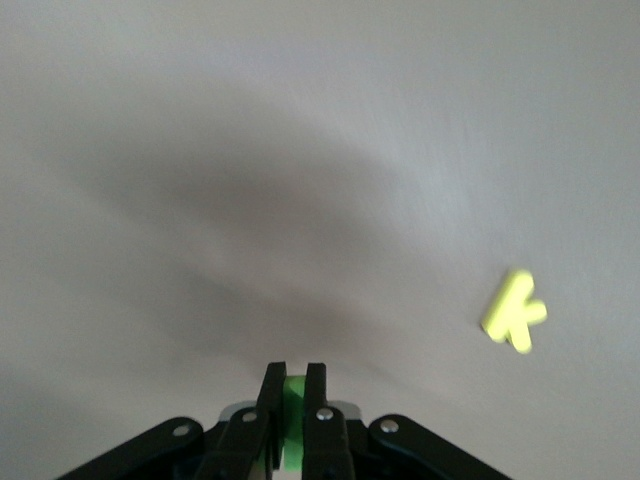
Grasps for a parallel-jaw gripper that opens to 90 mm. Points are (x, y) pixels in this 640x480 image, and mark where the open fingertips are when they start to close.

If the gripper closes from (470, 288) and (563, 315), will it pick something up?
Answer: Yes

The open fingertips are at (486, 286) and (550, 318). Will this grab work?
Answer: Yes

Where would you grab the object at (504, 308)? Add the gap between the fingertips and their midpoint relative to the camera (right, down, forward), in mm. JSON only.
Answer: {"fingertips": [[472, 290], [557, 323]], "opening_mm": 44, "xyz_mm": [89, 30, 177]}

